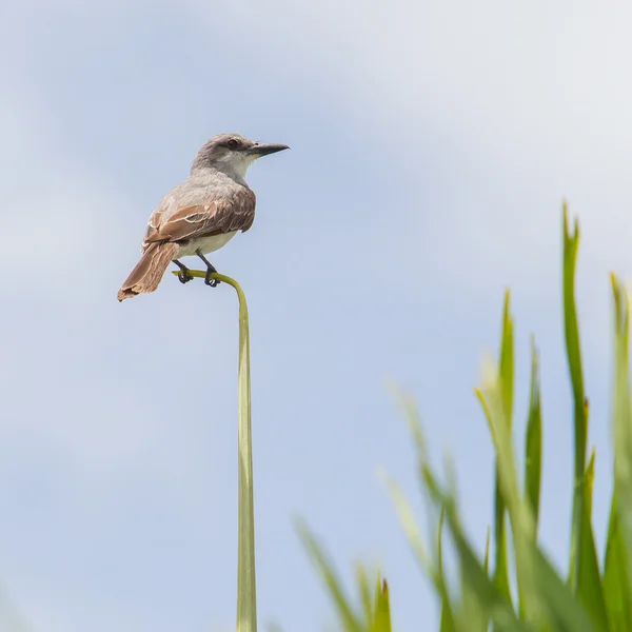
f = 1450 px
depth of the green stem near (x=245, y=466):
1.16 meters
